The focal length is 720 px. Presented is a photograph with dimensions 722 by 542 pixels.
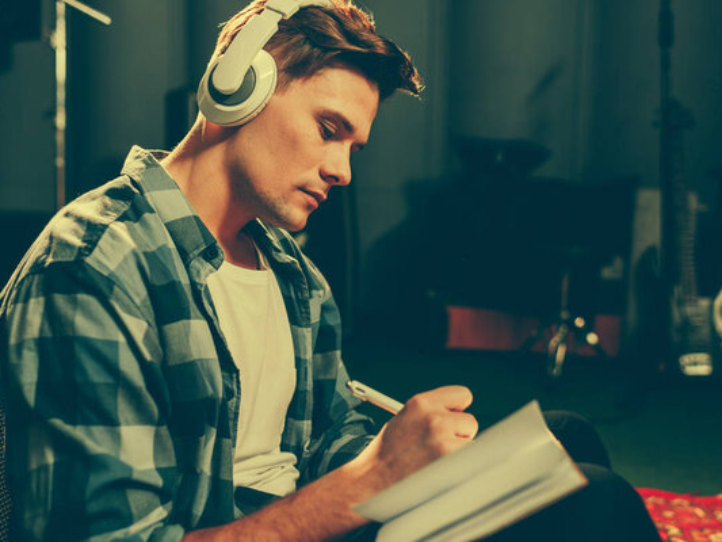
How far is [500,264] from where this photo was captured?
3.69 meters

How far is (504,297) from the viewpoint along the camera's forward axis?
3713 mm

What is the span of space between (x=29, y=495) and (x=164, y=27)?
4.30m

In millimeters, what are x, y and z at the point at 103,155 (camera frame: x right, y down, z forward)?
(-1579, -711, 4394)

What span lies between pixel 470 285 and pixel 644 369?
978 mm

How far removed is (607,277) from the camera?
3748mm

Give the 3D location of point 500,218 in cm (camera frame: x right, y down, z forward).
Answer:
(70, -26, 365)

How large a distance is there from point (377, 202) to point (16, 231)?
211 centimetres

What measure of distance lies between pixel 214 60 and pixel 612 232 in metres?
2.94

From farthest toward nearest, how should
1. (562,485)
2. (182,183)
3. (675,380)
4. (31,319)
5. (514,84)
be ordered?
(514,84) → (675,380) → (182,183) → (31,319) → (562,485)

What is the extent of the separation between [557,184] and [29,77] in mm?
3166

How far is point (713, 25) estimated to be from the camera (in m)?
4.15

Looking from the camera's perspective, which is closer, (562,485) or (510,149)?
(562,485)

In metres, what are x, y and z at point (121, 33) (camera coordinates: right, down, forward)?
(-1.45, -1.44, 4.33)

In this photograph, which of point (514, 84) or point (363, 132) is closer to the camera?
point (363, 132)

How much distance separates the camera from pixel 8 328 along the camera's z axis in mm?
670

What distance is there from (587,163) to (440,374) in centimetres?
193

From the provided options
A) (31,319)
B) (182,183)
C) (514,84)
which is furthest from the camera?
(514,84)

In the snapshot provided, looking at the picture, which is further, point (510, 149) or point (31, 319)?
point (510, 149)

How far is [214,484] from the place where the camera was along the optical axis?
0.79 meters

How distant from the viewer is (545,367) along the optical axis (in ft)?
11.6

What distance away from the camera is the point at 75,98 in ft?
14.5

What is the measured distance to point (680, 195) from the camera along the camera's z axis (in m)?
3.22
